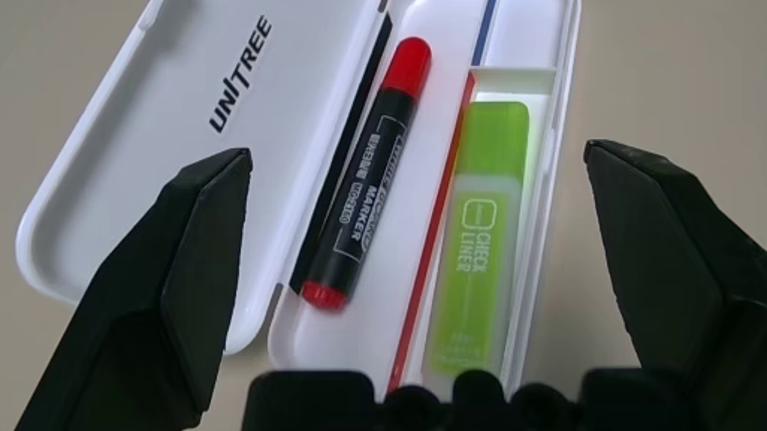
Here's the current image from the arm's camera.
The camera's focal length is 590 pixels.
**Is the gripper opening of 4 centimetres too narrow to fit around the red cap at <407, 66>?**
no

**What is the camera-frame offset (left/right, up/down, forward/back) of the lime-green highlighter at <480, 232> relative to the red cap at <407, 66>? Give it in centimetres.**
right 2.3 centimetres, down 6.5 centimetres, back 5.1 centimetres

